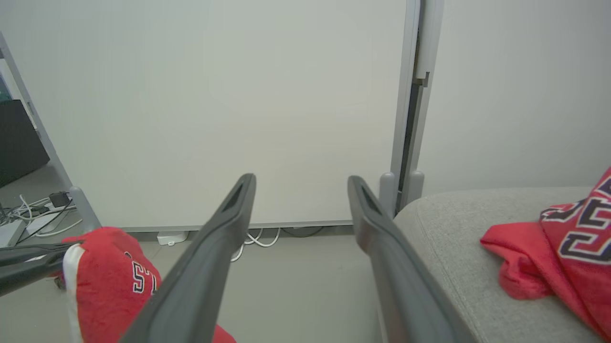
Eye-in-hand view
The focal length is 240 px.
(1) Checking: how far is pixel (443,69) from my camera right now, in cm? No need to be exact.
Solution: 53 centimeters
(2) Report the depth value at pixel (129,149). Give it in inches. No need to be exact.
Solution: 25 inches
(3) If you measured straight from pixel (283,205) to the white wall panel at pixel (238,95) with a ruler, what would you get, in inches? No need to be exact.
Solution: 13 inches
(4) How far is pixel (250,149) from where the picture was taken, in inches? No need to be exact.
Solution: 25 inches
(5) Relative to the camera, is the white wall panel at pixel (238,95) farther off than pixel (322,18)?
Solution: Yep
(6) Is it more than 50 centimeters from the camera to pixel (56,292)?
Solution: Yep
